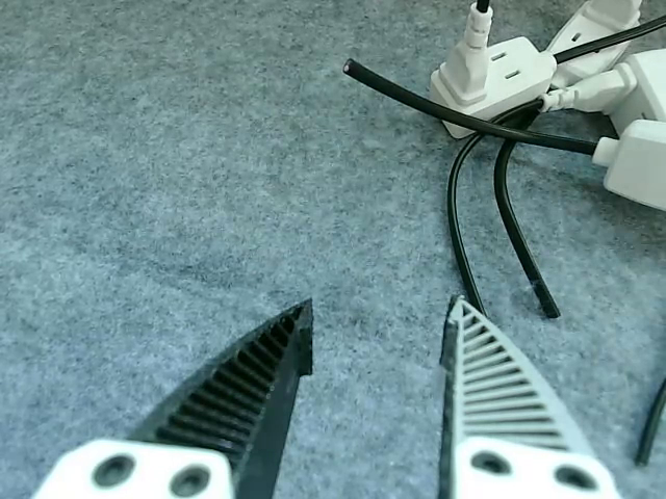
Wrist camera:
<question>If you measured from the camera, how much farther would the point at (449, 154) be than the point at (230, 397) (cm)? Just the number.</question>
<answer>13.4</answer>
<question>In this picture, how far from the camera is the point at (521, 258) (cm)? Just the number.</question>
<answer>19.4</answer>
<question>Determine whether the point at (502, 252) or the point at (103, 391) is closer to the camera.</question>
<answer>point at (103, 391)</answer>
<question>I need to know which is nearer the camera, the point at (545, 26) or the point at (474, 29).</question>
<answer>point at (474, 29)</answer>
<question>how far between the point at (521, 258) and the point at (474, 29)
[cm] Just the number.</question>
<answer>9.2</answer>
<question>For the log: distance between the point at (103, 391) and the point at (545, 26) (cm)? Just the number.</question>
<answer>27.9</answer>
<question>How long would a straight line from the point at (502, 252) to the point at (230, 397) be (cm)? Just the number.</question>
<answer>14.4</answer>
